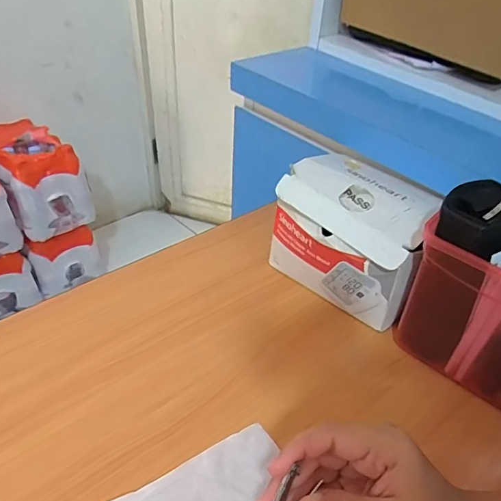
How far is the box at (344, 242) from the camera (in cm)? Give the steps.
Edge pixels: (275, 194), (420, 258)
True size ≈ 17.1 cm
Size in the image = sqrt((420 - 275)^2 + (258 - 194)^2) = 158 px
Focal length ≈ 460 px
Distance from the camera = focal length * true size / size in the image = 460 * 17.1 / 158 = 49.8 cm
